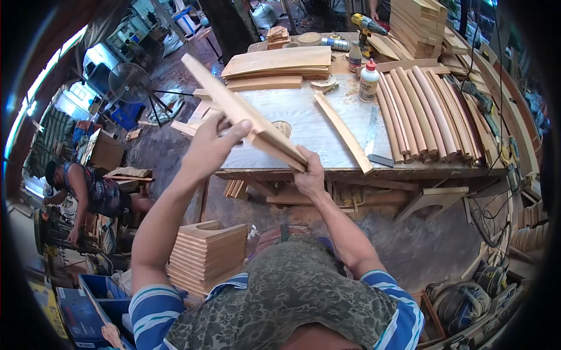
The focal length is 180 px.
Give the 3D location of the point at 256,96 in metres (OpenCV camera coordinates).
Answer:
(-0.117, -0.358, 0.804)

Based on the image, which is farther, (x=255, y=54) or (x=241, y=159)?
(x=255, y=54)

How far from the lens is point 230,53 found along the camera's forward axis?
2259 millimetres

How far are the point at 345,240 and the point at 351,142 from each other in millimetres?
321

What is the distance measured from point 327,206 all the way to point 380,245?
1.097 metres

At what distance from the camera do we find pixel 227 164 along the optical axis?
2.318 ft

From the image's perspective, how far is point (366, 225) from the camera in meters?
1.254

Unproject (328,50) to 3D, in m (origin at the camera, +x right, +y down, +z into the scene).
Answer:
(0.220, -0.563, 0.675)

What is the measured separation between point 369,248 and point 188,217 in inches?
77.28

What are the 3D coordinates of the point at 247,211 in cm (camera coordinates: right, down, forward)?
(-29.9, 35.7, 158.2)

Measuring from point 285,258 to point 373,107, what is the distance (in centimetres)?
64.9

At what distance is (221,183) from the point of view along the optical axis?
1711 millimetres

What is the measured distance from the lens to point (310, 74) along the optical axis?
718 millimetres

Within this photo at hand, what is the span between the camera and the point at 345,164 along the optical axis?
1.932 feet

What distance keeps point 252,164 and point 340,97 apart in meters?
0.462

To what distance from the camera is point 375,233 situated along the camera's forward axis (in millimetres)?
1213

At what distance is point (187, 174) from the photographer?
0.237 m

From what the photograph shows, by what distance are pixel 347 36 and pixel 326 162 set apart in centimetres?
89.2

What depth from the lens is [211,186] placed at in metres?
1.708
